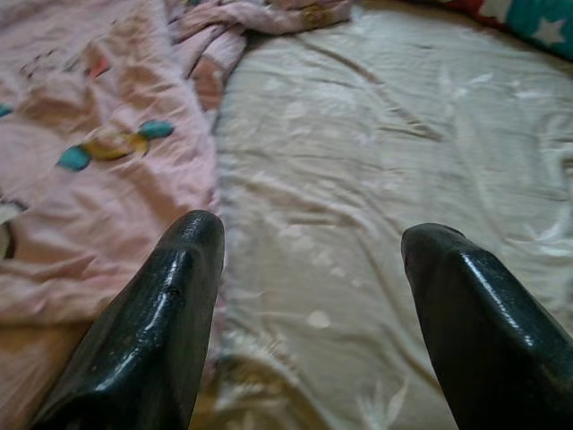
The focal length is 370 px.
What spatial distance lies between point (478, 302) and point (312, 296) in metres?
0.324

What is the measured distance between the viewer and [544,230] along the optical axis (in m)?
0.465

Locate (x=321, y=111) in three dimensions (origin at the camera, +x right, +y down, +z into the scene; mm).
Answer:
(61, -175, 617)

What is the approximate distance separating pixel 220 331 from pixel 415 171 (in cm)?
36.4

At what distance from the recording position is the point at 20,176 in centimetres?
43.4

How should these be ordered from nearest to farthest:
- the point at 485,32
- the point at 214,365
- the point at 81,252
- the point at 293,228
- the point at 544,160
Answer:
the point at 214,365, the point at 81,252, the point at 293,228, the point at 544,160, the point at 485,32

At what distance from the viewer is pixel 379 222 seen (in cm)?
45.8

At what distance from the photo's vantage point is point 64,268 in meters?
0.334

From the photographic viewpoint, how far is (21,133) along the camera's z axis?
0.486m

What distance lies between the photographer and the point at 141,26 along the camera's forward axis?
58.3cm

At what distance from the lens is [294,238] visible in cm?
43.1

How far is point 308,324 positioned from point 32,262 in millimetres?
270

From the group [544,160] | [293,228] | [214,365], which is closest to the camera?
[214,365]

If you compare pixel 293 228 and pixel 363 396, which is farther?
pixel 293 228

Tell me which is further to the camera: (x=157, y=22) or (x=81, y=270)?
(x=157, y=22)

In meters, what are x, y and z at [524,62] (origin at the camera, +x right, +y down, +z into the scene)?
(0.525, -0.333, 0.781)

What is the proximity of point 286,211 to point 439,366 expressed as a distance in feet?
1.245

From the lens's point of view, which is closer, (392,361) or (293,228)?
(392,361)

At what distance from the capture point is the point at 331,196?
1.584 ft

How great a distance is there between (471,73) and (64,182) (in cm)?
76.3

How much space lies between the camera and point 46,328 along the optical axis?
31.4cm

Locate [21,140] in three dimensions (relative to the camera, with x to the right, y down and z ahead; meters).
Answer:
(-0.353, -0.098, 0.477)

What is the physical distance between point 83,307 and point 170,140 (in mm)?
229
